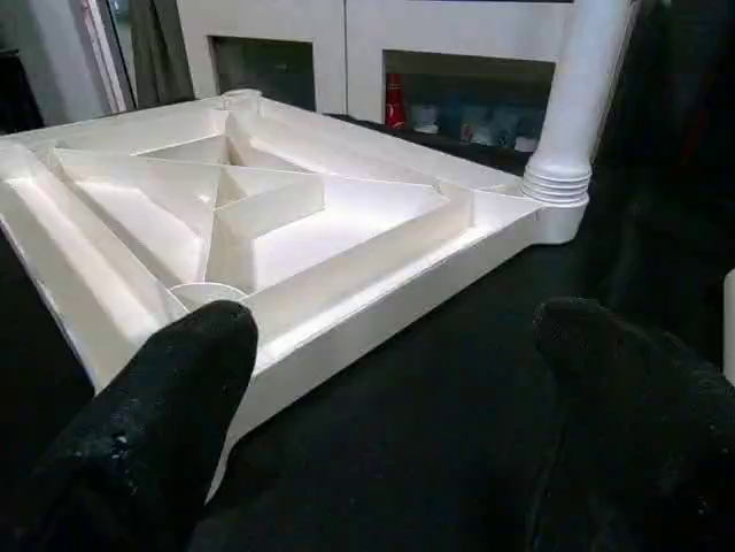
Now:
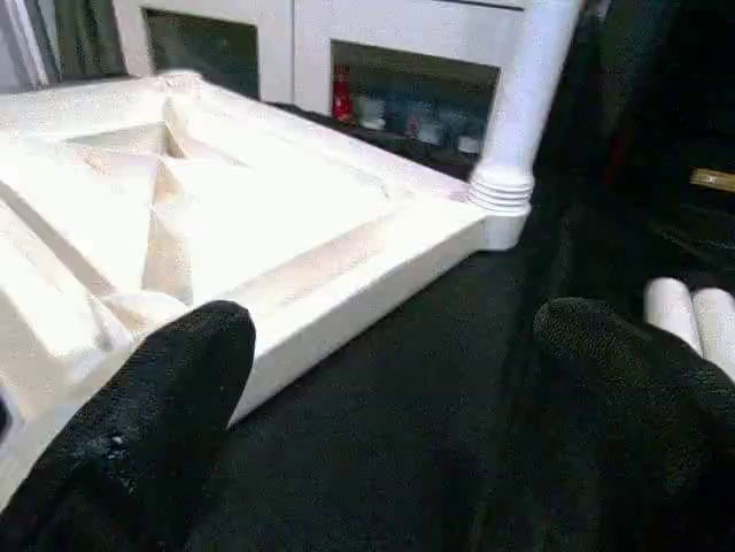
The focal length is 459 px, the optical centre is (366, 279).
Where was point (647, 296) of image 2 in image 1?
[724, 287]
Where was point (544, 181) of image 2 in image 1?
[605, 171]
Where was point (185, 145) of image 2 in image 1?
[246, 155]
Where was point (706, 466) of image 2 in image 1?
on the gripper
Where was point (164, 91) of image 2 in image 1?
[227, 108]
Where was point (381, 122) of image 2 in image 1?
[435, 127]
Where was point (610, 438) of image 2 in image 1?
on the gripper
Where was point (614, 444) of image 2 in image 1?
on the gripper
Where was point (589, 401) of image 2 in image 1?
on the gripper
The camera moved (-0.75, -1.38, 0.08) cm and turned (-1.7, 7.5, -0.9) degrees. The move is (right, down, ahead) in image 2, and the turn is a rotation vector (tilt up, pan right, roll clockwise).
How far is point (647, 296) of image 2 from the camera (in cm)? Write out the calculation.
Match in image 1: (724, 287)
Lens distortion: small
Corrected for the turn = (724, 287) rotated by (1.7, -7.5, 0.9) degrees = (636, 278)
Parallax in y = 278 − 296 = -18 px
Pixels from centre = 278 − 279 = -1 px
Depth = (focal length × move down − pixels from centre × move ahead) / parallax = (459 × (-1.38) − (-1) × 0.08) / (-18) = (-633.42 − (-0.08)) / (-18) = -633.34 / (-18) = 35.2 cm
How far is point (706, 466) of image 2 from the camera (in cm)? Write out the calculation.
Match in image 1: it moves with the camera, so can't triangulate
Depth by eye ≈ 6.0 cm
